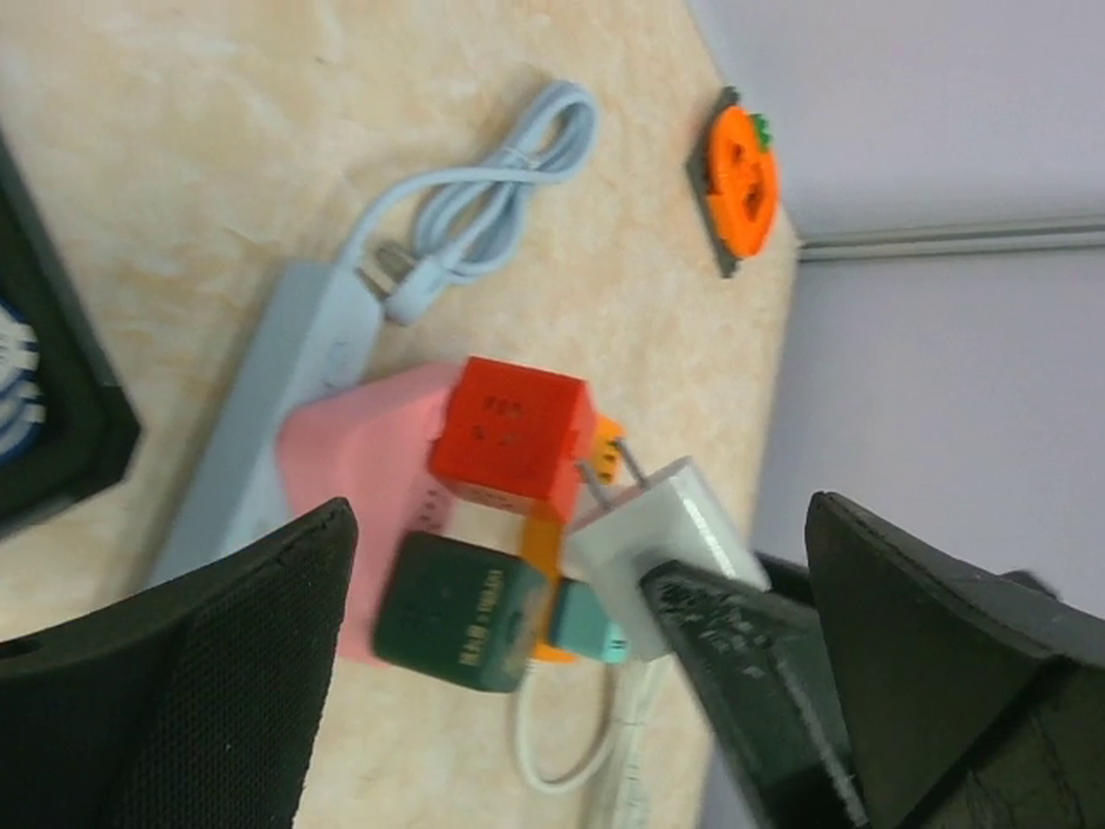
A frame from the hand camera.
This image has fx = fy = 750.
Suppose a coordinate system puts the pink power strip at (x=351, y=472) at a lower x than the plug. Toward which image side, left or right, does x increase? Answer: right
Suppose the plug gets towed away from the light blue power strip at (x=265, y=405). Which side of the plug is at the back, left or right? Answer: left
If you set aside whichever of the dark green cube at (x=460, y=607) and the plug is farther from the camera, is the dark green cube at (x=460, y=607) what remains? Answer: no
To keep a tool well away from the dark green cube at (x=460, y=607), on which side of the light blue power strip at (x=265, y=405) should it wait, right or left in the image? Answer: left
